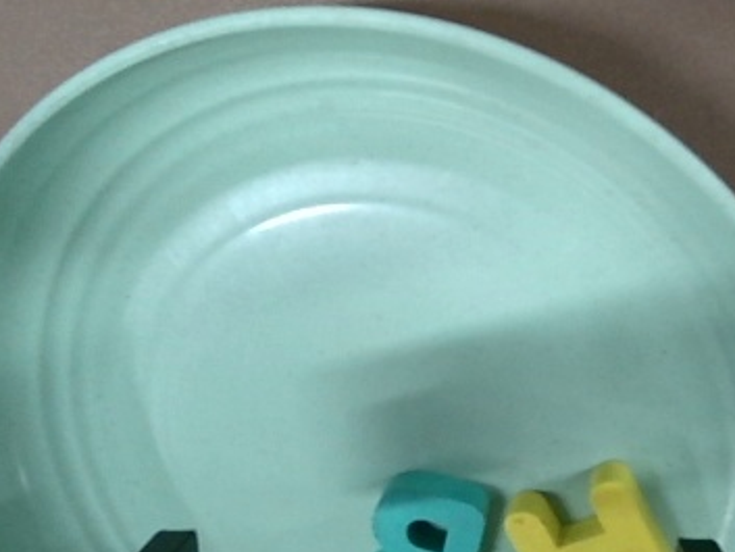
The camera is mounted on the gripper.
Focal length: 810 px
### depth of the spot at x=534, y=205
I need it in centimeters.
15.9 cm.

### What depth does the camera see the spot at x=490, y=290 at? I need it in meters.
0.169 m.

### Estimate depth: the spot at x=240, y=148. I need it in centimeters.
17.4 cm.

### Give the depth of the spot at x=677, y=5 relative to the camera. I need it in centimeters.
14.3 cm.

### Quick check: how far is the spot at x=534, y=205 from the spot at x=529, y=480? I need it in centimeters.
6.4 cm.

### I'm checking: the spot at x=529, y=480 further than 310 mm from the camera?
Nope.

